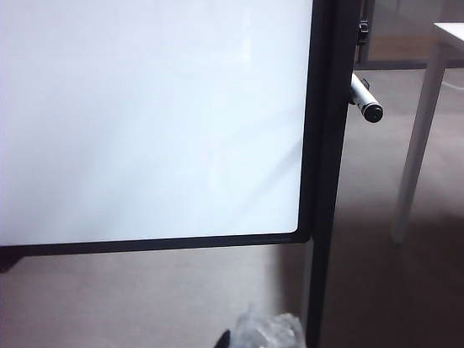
Could the gripper sweep through the whole left half of the photo and hit the part of the whiteboard located at (151, 112)?
[A] yes
[B] no
Answer:
[A] yes
For a person standing where the camera is and facing the same way, which hand, right or left, is farther from the whiteboard located at (151, 112)?
[A] left
[B] right
Answer:
[B] right
